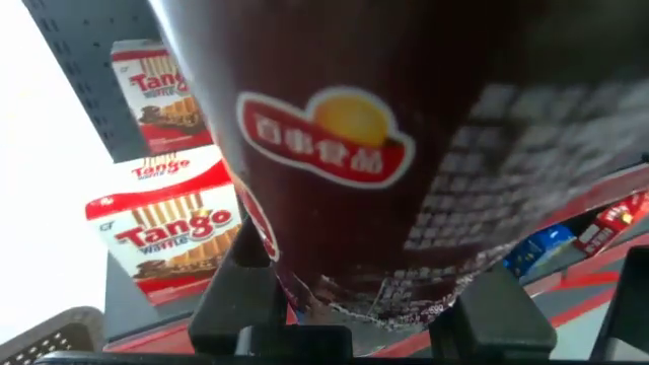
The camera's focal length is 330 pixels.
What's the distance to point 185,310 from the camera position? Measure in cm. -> About 30.2 centimeters.
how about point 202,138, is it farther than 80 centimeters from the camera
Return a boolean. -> False
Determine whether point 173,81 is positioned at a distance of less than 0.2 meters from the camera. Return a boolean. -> False
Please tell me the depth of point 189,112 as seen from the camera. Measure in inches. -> About 17.6 inches.
